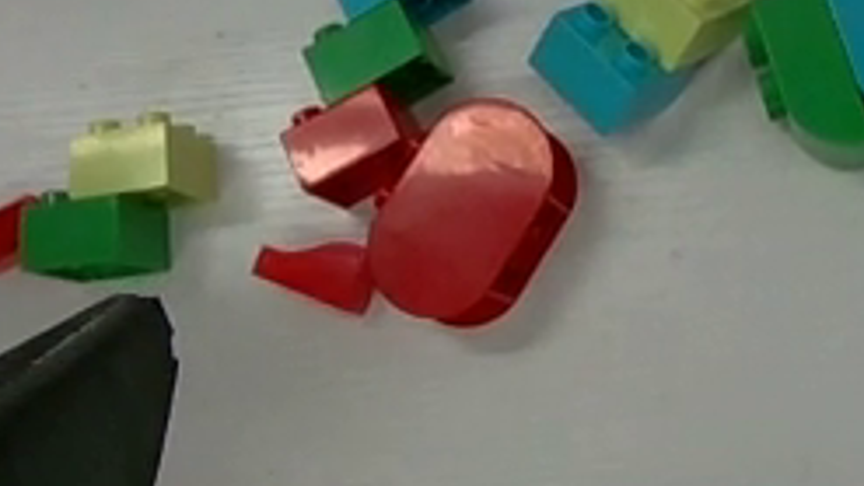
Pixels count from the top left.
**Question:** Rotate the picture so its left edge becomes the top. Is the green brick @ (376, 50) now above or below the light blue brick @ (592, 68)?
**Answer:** above

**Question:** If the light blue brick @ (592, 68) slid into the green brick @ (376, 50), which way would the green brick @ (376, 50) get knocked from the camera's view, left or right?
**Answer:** left

